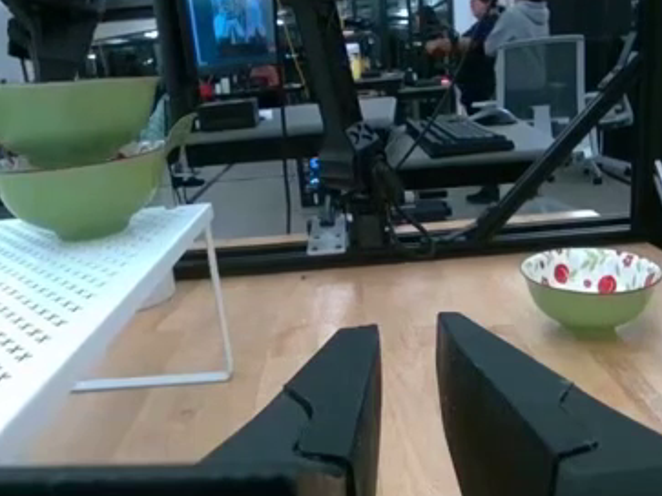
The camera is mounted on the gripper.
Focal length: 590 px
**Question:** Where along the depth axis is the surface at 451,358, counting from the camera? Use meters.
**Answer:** 0.091 meters

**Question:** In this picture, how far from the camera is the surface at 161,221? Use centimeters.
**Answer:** 42.1 centimeters

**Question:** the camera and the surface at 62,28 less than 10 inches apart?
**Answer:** no

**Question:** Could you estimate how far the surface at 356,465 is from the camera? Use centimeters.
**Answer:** 6.4 centimeters

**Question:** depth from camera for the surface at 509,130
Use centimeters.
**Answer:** 110.8 centimeters

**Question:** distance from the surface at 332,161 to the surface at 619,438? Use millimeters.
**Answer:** 684 millimeters

